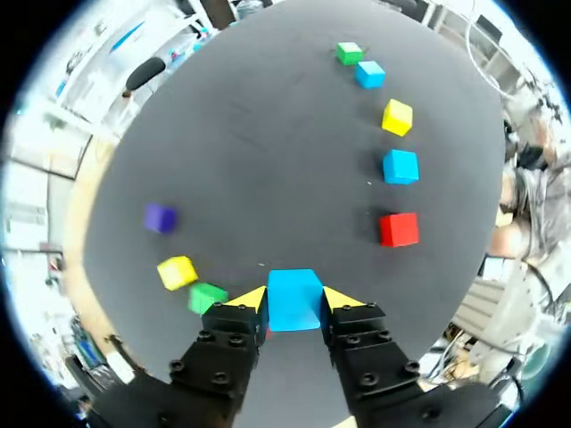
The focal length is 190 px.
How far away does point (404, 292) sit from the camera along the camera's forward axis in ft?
0.59

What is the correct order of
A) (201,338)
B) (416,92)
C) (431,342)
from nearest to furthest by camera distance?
(201,338) → (431,342) → (416,92)

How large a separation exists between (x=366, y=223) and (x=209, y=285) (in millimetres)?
194

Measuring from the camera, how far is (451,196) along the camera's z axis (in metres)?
0.18

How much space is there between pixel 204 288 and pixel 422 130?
34.5 centimetres

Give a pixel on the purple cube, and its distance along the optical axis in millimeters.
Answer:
(161, 218), 189 millimeters

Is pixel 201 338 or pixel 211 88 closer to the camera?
pixel 201 338

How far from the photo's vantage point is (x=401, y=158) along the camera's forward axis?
0.16 m

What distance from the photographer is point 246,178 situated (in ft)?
0.69

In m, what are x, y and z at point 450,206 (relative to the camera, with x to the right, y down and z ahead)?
(0.203, -0.015, 0.182)

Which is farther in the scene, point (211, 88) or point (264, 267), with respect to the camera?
point (211, 88)

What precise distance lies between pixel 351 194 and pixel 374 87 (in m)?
0.17

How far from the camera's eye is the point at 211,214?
211mm

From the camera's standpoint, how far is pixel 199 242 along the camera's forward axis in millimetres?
209

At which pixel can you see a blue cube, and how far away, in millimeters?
[294,290], 96 millimeters

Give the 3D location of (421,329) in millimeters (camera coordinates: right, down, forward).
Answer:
(167, 146, 171)

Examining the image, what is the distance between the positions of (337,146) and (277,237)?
0.12 metres

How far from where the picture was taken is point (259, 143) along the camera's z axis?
0.21m

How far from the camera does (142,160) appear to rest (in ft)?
0.77
